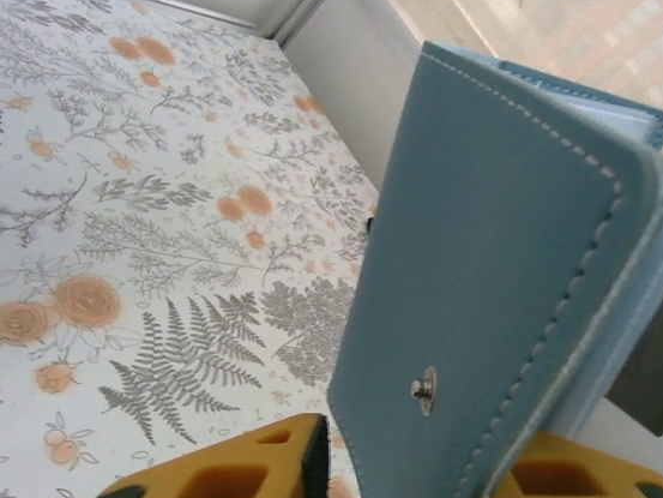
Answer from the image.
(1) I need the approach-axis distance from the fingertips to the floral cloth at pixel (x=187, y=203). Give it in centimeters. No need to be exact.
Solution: 34
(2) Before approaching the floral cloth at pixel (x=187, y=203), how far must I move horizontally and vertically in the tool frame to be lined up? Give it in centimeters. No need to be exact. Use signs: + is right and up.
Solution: [-18, -7]
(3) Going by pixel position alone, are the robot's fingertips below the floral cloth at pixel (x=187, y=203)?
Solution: yes
